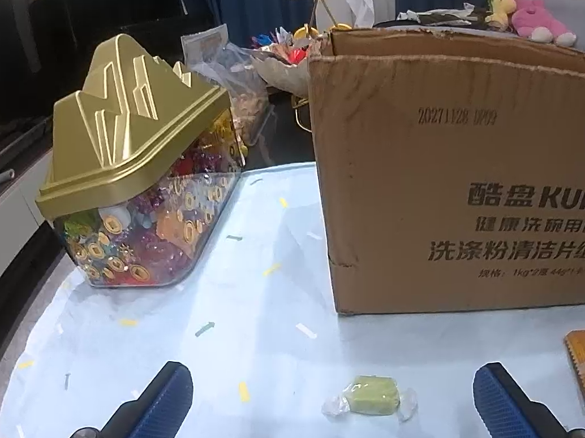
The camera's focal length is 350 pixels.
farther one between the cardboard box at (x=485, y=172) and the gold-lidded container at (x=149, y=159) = gold-lidded container
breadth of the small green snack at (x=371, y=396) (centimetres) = 3
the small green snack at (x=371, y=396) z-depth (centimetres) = 17
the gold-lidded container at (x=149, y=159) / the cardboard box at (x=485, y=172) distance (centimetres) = 20
